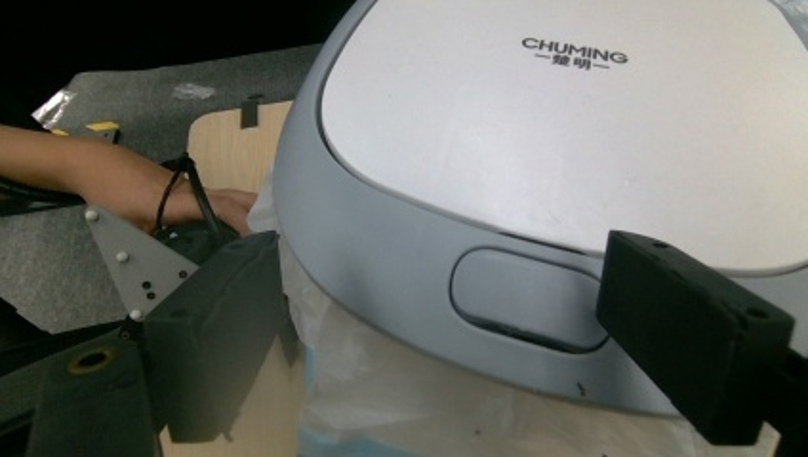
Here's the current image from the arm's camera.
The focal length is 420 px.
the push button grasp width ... 2.1 centimeters
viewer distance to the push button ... 10.4 centimeters
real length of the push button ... 3.7 centimeters
